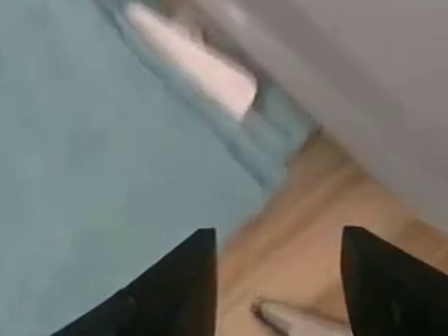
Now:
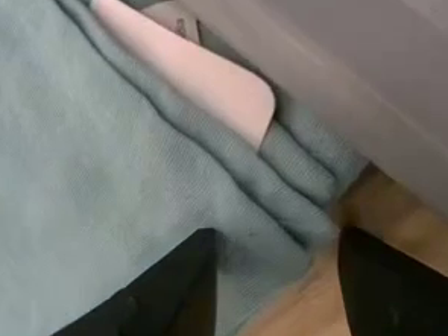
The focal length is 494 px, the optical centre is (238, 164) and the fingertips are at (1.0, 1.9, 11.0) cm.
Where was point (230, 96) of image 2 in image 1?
[223, 83]
